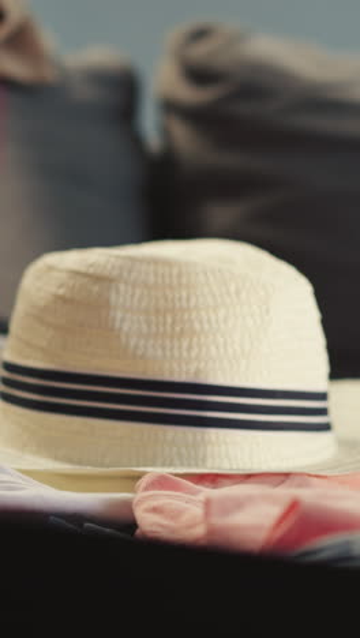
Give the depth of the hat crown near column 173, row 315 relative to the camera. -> 84.4 centimetres
